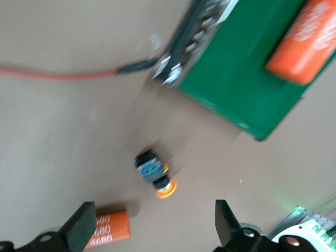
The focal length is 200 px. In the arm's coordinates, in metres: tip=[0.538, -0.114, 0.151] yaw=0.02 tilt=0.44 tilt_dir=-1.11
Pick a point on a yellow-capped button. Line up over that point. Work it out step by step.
Yellow-capped button: at (154, 171)
Spot straight below the gripper: (140, 120)
Offset right in the image ≈ 0.012 m
Offset up in the image ≈ -0.075 m
Image right, in the arm's axes = (cos(yaw), sin(yaw)) = (cos(0.02), sin(0.02)) = (1.000, 0.020)
Image up, in the arm's axes = (-sin(yaw), cos(yaw)) = (-0.020, 1.000)
Move = offset right · image right + offset up · image up = 0.012 · (1.000, 0.020) + (-0.075) · (-0.020, 1.000) = (0.013, -0.075) m
Goal = tip + move = (0.538, -0.114) + (0.013, -0.075) = (0.551, -0.189) m
Distance to move = √(0.013² + (-0.075)²) = 0.076 m
Lined up already (within 0.02 m)? 0.076 ≥ 0.02, so no
